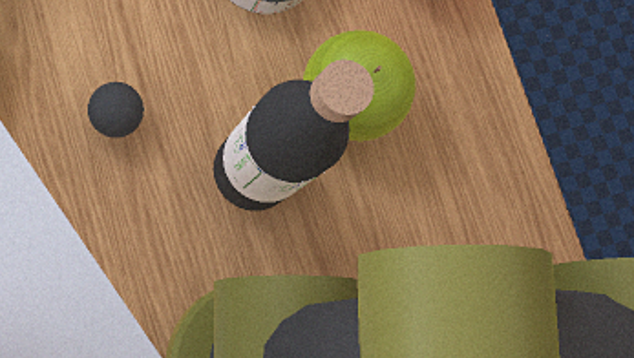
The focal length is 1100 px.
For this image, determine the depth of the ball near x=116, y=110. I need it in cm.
74.6 cm
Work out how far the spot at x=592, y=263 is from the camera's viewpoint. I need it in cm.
59.6 cm
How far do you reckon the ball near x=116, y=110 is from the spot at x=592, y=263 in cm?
32.8 cm
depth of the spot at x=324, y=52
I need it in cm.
77.7 cm
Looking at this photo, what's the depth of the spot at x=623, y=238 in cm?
192.4 cm
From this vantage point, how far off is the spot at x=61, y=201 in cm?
76.3 cm
